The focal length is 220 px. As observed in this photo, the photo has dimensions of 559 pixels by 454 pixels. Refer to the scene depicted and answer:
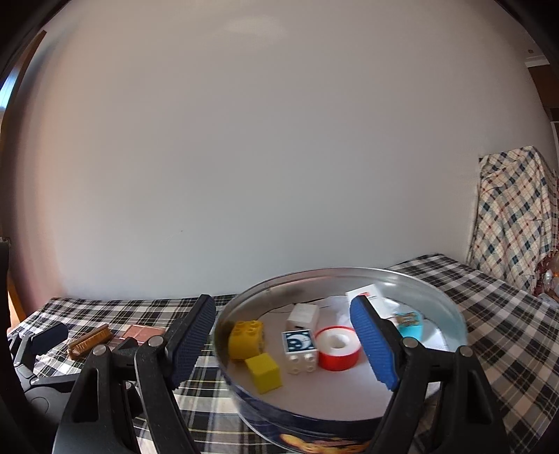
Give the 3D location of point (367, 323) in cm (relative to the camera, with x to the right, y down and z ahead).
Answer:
(3.9, 3.8, 8.7)

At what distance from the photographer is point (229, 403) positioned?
16.2 centimetres

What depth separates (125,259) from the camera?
1.197ft

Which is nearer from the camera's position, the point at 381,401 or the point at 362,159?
the point at 381,401

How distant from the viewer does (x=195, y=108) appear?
1.028 ft

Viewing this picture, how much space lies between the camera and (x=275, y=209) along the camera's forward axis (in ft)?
1.292

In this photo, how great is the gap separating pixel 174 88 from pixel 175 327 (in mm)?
412

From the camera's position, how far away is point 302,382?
0.177m

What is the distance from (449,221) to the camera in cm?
46.7

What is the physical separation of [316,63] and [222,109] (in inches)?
8.35

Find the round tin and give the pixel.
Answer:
[325,416]

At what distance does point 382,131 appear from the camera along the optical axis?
1.243 ft

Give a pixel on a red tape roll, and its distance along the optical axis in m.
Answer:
(338, 351), 0.188 m

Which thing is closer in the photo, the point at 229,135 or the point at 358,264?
the point at 229,135

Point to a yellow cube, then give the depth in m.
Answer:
(263, 371), 0.165 m

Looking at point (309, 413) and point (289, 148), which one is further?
point (289, 148)

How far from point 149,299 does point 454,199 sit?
814 millimetres

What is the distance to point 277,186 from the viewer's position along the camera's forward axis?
38.4 centimetres

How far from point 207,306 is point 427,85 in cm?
66.5

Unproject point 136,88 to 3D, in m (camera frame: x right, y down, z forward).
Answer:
(-0.288, -0.303, 0.268)
